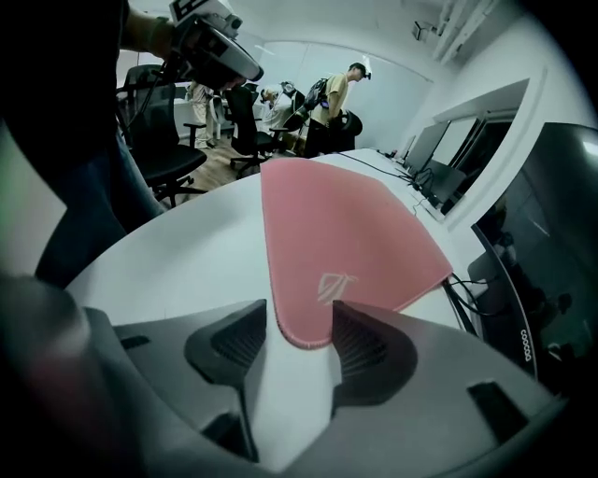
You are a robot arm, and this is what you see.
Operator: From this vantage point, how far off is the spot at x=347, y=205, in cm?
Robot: The spot at x=347, y=205 is at a depth of 25.9 cm.
